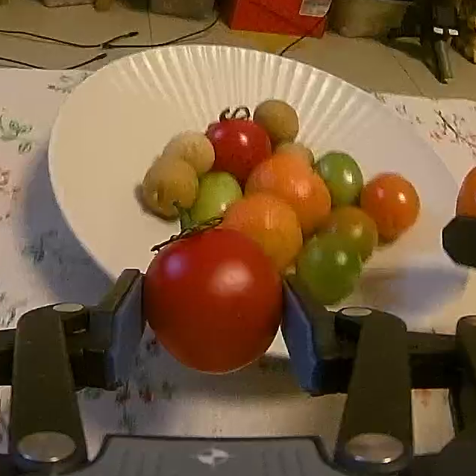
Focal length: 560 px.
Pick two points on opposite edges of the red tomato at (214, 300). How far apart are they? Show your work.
Real span ~ 3.7 cm
Edge pixels: (179, 238), (250, 363)
Span in the image = sqrt((250 - 179)**2 + (363 - 238)**2) = 144 px
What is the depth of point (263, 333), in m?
0.13
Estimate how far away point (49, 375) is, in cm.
7.8
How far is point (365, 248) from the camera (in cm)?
24.2
